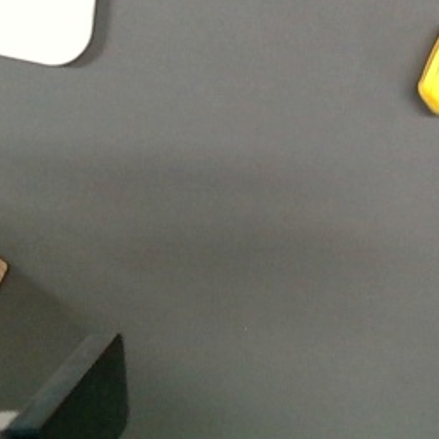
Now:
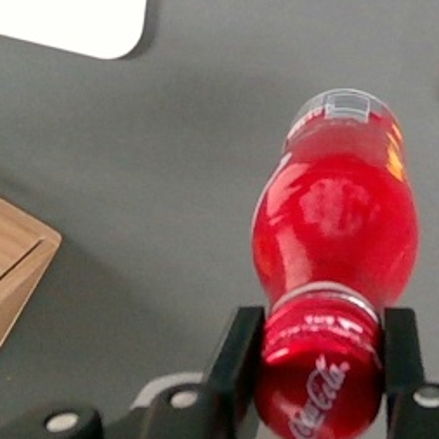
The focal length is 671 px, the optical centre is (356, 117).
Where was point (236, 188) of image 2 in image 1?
[193, 203]
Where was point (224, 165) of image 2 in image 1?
[180, 178]
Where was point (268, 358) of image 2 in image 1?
moved
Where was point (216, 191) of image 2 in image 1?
[171, 208]
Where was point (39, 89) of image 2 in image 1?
out of view
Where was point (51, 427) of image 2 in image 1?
on the gripper
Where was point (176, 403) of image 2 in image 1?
on the gripper
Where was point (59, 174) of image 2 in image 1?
[5, 195]
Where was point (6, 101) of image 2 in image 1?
out of view
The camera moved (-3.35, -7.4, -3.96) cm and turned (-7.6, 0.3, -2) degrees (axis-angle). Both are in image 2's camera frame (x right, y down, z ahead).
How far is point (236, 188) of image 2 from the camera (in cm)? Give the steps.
Same point in image 1: (193, 203)
Lens distortion: small
Without the rotation = (193, 203) rotated by (7.6, -0.3, 2) degrees = (189, 108)
Disparity in y = 108 − 188 = -80 px
Pixels from centre = 108 − 117 = -9 px
Depth = (focal length × move down − pixels from centre × move ahead) / disparity = (671 × (-7.4) − (-9) × (-3.96)) / (-80) = (-4965.4 − 35.64) / (-80) = -5001.04 / (-80) = 62.5 cm
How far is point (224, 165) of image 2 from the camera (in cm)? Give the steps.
Same point in image 1: (180, 178)
Lens distortion: small
Without the rotation = (180, 178) rotated by (7.6, -0.3, 2) degrees = (176, 83)
Disparity in y = 83 − 165 = -82 px
Pixels from centre = 83 − 117 = -34 px
Depth = (focal length × move down − pixels from centre × move ahead) / disparity = (671 × (-7.4) − (-34) × (-3.96)) / (-82) = (-4965.4 − 134.64) / (-82) = -5100.04 / (-82) = 62.2 cm
